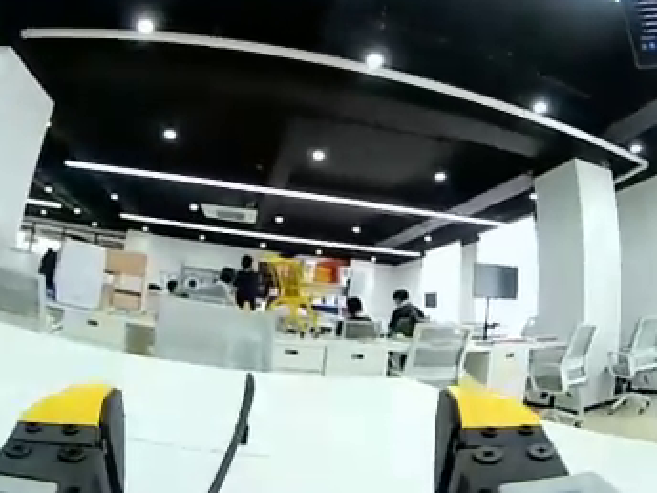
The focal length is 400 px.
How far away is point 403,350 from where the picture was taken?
2546mm

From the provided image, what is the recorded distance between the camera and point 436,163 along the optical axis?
471.7 centimetres

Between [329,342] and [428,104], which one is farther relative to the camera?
[428,104]

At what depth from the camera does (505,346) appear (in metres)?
2.66

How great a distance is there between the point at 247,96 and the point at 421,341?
266.0 cm

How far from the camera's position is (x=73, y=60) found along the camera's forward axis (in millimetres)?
2925

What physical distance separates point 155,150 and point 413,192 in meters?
3.56

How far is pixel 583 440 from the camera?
416 mm

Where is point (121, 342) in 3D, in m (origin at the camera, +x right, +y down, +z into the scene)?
(-1.185, 0.598, 2.098)

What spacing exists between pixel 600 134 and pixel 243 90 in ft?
12.52

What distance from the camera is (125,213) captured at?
4.97 m

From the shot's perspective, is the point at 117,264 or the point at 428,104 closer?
the point at 117,264

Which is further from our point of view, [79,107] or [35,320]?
[79,107]

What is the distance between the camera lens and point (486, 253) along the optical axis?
5.91 m

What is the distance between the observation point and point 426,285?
5.74 m

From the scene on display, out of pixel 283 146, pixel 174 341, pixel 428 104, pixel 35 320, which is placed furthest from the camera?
pixel 283 146

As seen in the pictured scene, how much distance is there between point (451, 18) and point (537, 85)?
1151mm

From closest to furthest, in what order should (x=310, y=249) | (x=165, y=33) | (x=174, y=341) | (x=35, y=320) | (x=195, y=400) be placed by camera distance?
(x=195, y=400) → (x=174, y=341) → (x=35, y=320) → (x=165, y=33) → (x=310, y=249)

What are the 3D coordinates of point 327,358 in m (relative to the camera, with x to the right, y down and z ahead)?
(0.005, 0.667, 2.350)

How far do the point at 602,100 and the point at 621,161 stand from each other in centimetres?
126.7

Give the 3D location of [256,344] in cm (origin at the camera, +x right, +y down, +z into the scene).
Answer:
(-25.9, 37.1, 146.2)

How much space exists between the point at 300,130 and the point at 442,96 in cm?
155.8

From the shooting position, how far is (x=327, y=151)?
4584 mm
